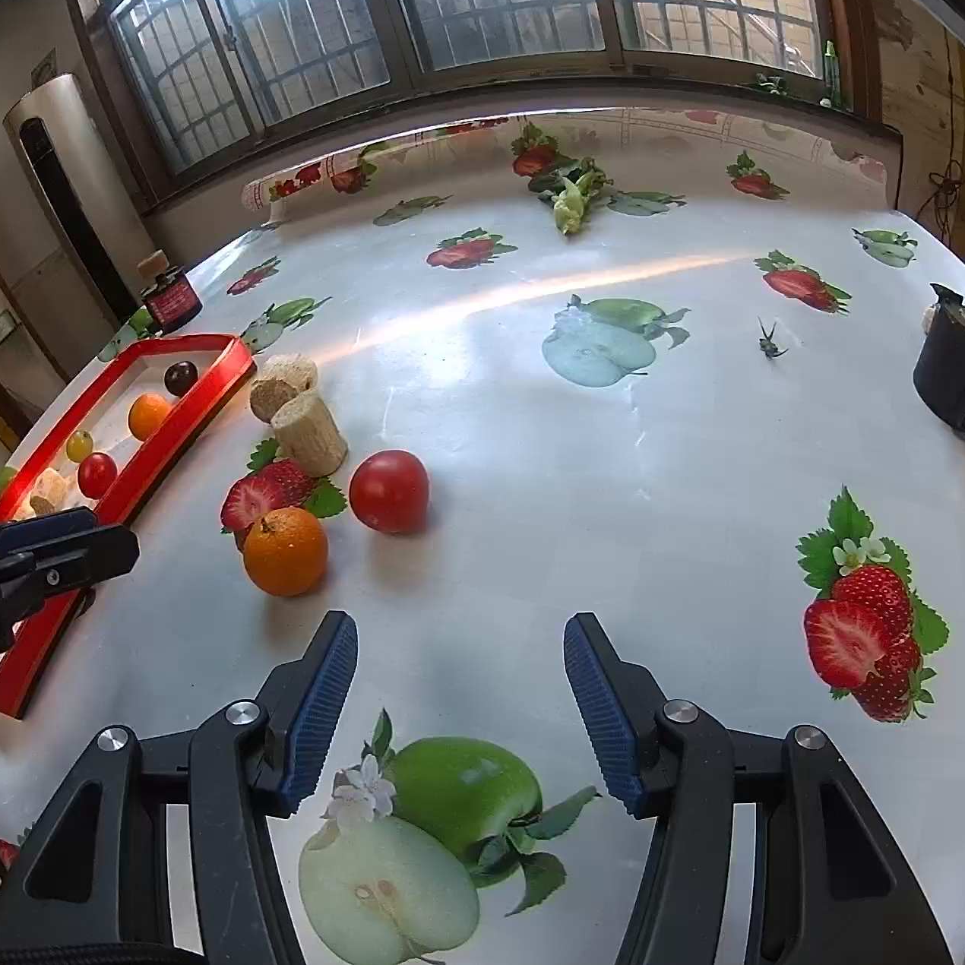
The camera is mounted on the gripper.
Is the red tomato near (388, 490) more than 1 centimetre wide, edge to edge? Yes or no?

yes

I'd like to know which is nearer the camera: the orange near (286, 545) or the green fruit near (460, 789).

That's the green fruit.

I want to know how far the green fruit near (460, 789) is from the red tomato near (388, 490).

Close to 10.7 centimetres.

